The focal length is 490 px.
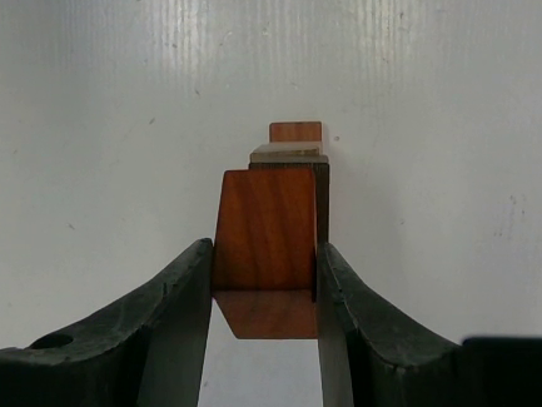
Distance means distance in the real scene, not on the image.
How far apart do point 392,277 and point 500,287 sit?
0.066 metres

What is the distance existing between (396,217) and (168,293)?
0.219 meters

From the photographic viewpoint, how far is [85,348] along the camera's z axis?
71mm

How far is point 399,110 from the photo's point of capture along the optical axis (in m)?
0.284

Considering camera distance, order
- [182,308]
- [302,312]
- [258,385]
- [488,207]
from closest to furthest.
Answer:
[182,308]
[302,312]
[488,207]
[258,385]

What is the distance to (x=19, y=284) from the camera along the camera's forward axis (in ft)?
1.096

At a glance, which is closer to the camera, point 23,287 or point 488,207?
point 488,207

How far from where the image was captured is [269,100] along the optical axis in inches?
11.46

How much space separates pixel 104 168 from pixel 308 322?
19.9 centimetres

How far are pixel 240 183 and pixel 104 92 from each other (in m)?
0.183

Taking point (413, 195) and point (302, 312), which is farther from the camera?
point (413, 195)

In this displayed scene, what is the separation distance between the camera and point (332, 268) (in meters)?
0.118

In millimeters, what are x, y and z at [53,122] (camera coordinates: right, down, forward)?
(-136, -51, 308)

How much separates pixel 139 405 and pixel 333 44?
246mm

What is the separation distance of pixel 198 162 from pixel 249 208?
0.522ft

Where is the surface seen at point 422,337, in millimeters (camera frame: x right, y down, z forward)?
(24, 21, 78)

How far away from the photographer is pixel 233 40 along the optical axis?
0.940ft

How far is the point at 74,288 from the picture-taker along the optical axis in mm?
330

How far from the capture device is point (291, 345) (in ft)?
1.053

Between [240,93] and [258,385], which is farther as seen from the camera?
[258,385]

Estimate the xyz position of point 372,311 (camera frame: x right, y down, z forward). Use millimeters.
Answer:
(19, 20, 92)

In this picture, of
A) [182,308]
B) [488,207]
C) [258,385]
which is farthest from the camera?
[258,385]

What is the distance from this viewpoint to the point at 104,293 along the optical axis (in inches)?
12.93
